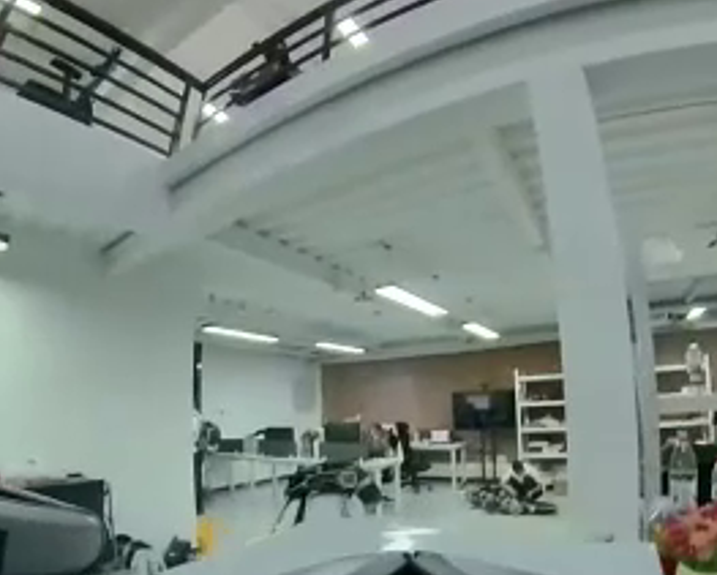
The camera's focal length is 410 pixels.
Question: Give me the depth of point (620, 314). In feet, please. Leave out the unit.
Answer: 3.3

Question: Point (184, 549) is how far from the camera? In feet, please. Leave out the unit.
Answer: 9.8

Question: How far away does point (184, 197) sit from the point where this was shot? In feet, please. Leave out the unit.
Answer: 8.3

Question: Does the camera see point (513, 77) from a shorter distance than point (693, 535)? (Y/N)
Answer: N

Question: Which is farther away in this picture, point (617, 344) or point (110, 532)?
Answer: point (110, 532)

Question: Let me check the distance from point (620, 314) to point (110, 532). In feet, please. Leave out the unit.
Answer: 10.9

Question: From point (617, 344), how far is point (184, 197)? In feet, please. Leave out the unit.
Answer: 8.0

